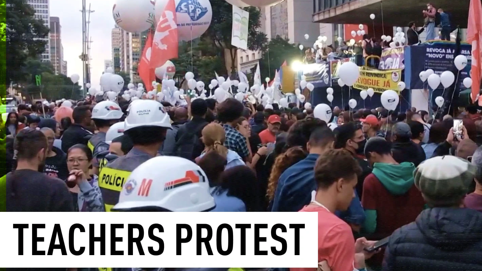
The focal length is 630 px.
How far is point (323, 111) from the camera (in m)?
6.72
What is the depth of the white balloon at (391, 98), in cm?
1011.7
